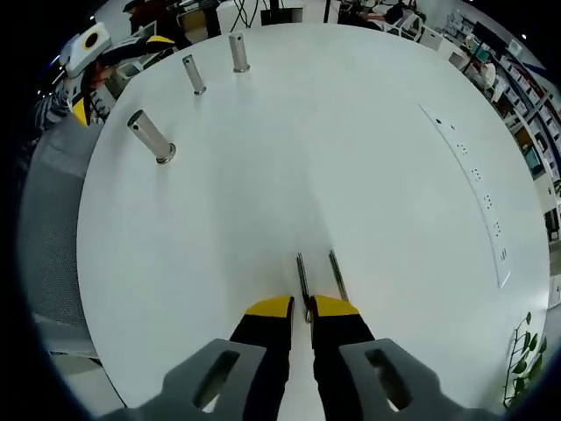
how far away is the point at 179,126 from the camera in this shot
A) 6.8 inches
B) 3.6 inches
A) 6.8 inches
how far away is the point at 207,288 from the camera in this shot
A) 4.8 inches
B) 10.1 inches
A) 4.8 inches
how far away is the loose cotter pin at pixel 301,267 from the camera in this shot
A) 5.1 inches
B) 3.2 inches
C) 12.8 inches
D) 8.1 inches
A) 5.1 inches
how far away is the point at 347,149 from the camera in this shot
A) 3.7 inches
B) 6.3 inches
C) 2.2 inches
B) 6.3 inches
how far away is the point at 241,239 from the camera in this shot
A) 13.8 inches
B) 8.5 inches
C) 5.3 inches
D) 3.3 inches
C) 5.3 inches
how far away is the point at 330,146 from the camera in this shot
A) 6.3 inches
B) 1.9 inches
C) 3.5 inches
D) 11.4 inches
A) 6.3 inches
